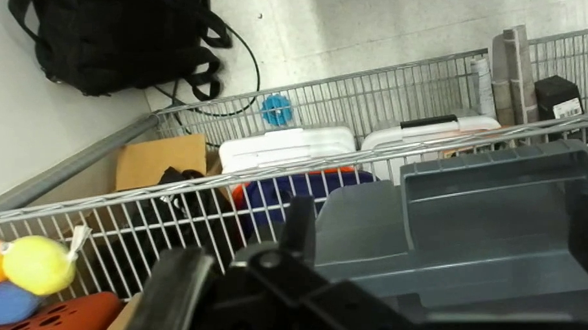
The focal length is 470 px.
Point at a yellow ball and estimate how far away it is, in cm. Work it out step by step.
Position in the image: (40, 270)
Edge pixels: (26, 290), (51, 240)
Size in the image = sqrt((51 - 26)^2 + (290 - 240)^2) = 56 px
Physical size ≈ 6.7 cm
Distance = focal length * physical size / size in the image = 470 * 6.7 / 56 = 56.2 cm
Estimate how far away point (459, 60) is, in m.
1.123
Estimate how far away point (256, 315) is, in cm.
11.4
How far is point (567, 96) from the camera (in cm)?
98.6
